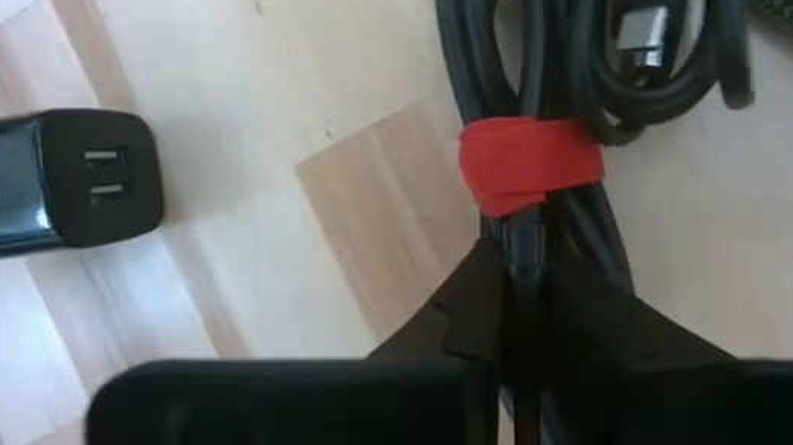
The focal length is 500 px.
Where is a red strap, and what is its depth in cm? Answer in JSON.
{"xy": [528, 157], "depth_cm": 8.1}
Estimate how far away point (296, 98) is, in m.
0.115
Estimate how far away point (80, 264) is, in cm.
12.7
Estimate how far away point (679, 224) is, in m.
0.107
